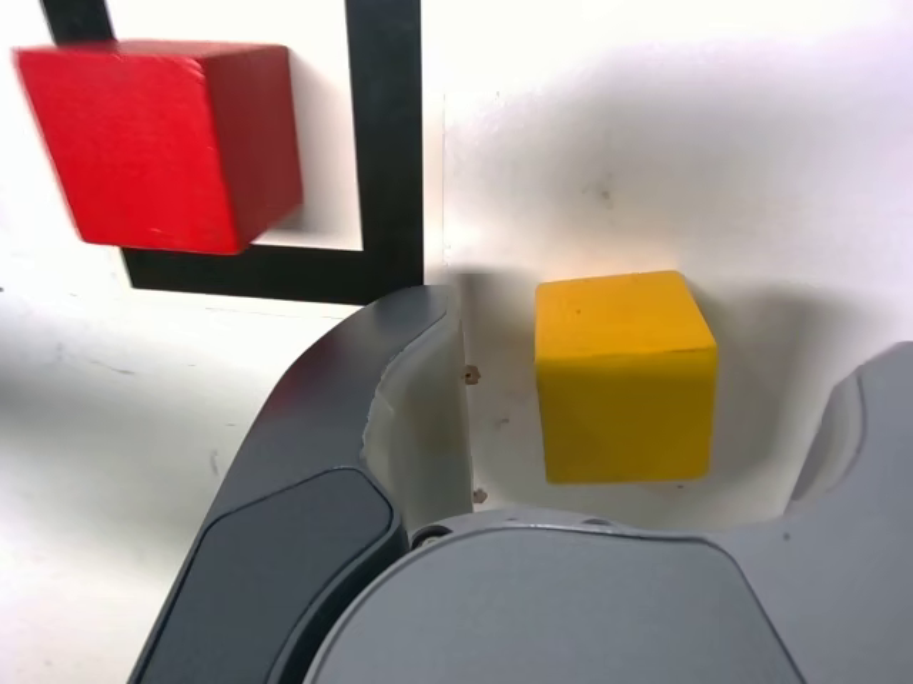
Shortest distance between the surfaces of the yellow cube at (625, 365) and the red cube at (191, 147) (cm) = 6.9
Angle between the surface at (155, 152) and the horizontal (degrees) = 2
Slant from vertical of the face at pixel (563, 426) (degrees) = 87
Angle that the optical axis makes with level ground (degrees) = 58
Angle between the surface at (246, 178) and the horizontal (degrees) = 90
